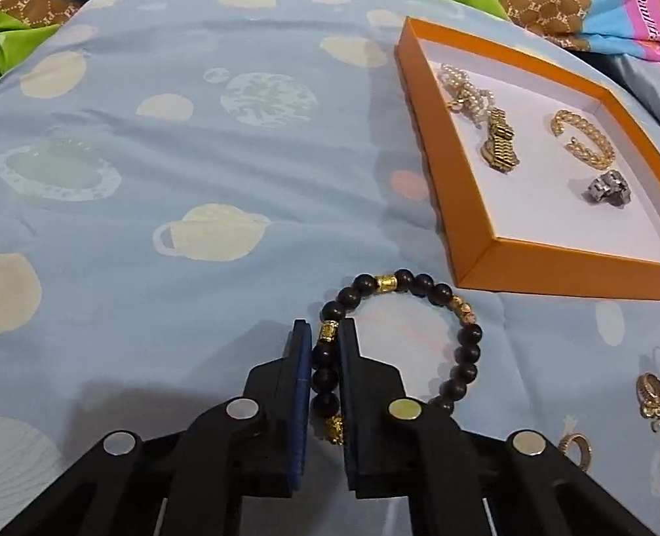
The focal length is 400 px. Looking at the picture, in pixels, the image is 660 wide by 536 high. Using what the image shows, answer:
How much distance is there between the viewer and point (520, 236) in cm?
17.9

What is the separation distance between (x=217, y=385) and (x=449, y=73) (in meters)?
0.241

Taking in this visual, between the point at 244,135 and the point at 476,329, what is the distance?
0.131 m

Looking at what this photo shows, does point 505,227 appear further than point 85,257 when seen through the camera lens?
Yes

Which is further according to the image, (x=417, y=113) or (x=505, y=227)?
(x=417, y=113)

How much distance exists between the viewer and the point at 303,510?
10.0 centimetres

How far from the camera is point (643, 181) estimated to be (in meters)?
0.240

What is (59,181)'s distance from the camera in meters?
0.141

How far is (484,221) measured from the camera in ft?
0.438

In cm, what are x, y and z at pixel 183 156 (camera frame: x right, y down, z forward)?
(-6.4, -4.8, 16.3)

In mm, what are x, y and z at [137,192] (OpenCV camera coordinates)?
(-77, -29, 147)

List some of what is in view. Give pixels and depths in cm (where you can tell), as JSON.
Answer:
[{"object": "bead bracelet", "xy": [406, 344]}, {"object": "orange tray", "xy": [584, 270], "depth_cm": 14.2}]

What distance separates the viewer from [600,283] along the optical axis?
15.3 centimetres

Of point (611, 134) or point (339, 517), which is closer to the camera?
point (339, 517)

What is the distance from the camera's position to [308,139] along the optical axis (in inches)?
7.26

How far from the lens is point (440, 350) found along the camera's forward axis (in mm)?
136

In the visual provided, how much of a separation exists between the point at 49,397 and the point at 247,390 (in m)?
0.068

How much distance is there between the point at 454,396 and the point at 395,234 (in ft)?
0.227
